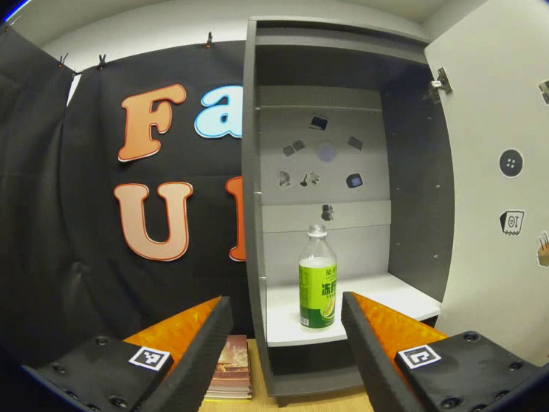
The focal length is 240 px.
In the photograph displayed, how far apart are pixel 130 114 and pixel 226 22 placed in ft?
2.637

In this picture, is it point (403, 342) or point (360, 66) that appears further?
point (360, 66)

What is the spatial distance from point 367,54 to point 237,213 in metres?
0.629

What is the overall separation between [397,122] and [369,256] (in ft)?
1.408

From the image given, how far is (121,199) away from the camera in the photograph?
2.485ft

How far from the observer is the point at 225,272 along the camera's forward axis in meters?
0.775

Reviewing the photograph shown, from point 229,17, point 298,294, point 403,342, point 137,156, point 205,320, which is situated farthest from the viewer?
point 229,17

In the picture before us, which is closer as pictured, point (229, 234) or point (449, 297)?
point (449, 297)

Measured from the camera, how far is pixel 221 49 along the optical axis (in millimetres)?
768

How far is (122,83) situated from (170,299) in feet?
3.427

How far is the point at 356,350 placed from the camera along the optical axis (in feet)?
0.325

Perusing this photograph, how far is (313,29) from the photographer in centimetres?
32.6

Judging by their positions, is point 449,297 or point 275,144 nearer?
point 449,297

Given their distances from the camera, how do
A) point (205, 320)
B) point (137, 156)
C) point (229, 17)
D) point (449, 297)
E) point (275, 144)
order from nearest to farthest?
point (205, 320)
point (449, 297)
point (275, 144)
point (137, 156)
point (229, 17)

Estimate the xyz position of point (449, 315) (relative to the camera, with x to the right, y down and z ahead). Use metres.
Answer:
(0.329, 0.250, 0.315)

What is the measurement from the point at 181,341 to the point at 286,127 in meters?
0.618

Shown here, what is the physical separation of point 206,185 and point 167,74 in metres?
0.578

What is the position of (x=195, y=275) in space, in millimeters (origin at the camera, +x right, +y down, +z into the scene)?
(-281, 285, 779)

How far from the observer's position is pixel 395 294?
0.463 m

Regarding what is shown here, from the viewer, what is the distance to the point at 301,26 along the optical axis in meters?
0.321

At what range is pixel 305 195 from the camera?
2.036 ft

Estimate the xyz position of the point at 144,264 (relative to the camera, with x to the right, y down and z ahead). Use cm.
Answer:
(-49.9, 26.1, 78.2)

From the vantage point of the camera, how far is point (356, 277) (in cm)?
61.4
